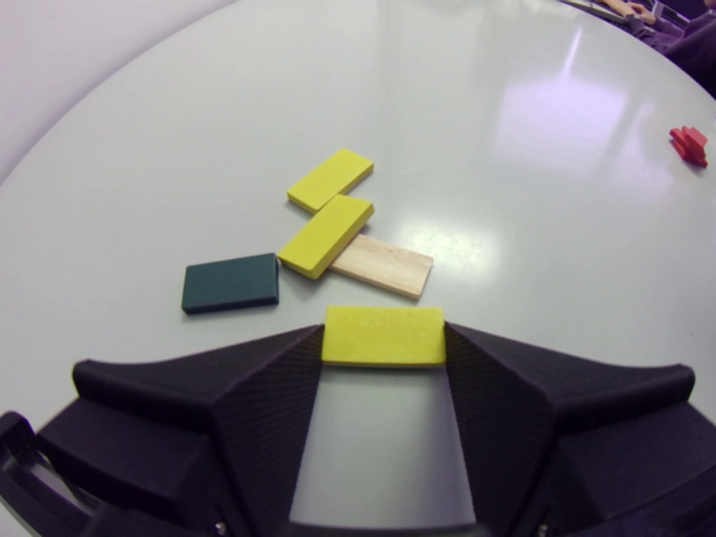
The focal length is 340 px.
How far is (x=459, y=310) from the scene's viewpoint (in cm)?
12.5

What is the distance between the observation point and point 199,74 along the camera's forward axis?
26.3 centimetres

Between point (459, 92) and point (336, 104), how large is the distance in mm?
92

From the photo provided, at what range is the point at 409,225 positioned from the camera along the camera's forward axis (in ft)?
0.488

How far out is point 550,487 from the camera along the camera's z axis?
4.6cm

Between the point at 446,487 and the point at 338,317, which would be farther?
the point at 338,317

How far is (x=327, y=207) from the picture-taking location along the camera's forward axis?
0.482 ft

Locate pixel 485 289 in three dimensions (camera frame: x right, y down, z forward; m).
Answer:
(0.051, 0.009, 0.129)

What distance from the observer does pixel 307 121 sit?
19.9cm

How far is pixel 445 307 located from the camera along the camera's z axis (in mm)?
126

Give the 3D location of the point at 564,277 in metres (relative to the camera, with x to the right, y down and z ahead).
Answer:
(0.091, 0.006, 0.129)

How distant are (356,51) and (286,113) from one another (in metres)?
0.122

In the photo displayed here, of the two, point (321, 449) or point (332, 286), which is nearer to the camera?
point (321, 449)

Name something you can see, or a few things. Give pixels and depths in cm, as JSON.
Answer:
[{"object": "yellow brick", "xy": [382, 336], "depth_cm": 14.4}, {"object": "green brick", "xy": [230, 283], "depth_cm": 12.9}, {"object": "wooden brick", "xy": [383, 265], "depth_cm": 13.3}]

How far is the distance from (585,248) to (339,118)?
16.1 cm

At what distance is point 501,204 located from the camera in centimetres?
15.4

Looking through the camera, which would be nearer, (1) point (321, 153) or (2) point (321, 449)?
(2) point (321, 449)

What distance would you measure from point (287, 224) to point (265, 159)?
0.053 metres
